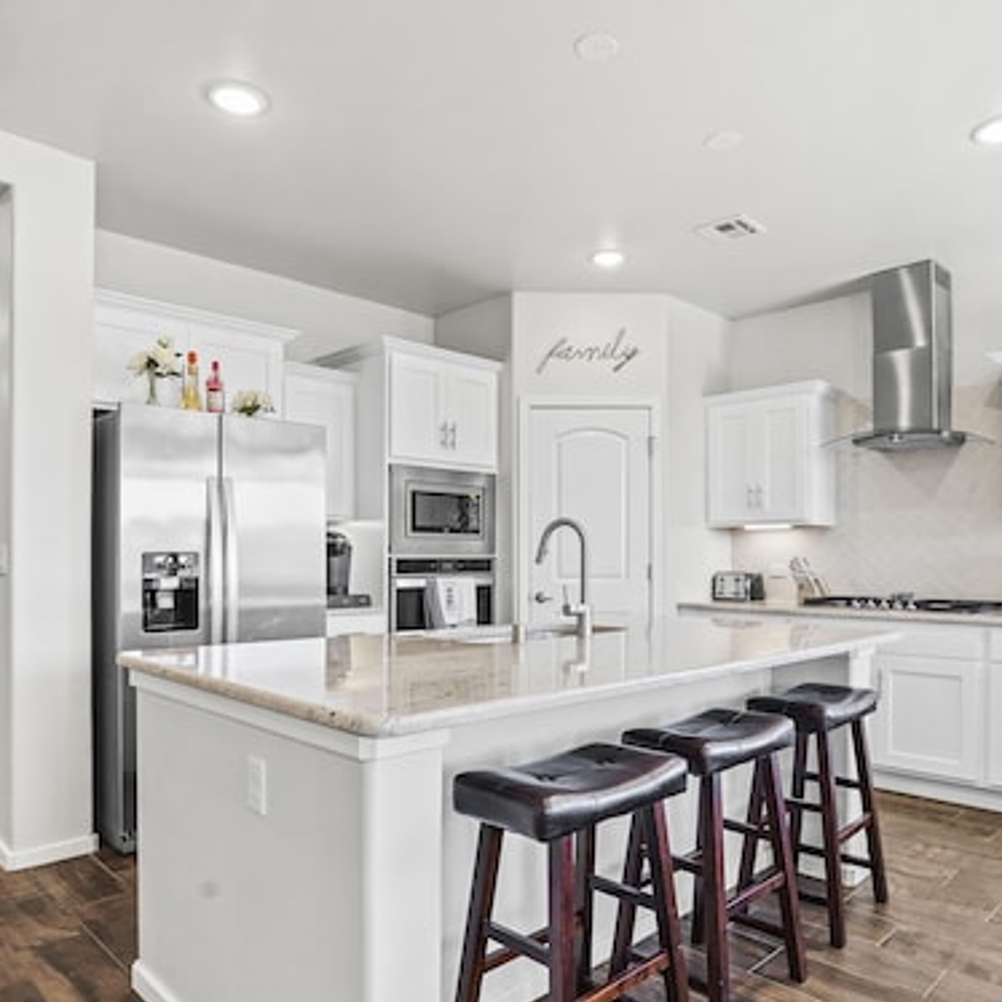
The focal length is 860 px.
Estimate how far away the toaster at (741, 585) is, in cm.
532.0
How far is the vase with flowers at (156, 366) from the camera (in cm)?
371.8
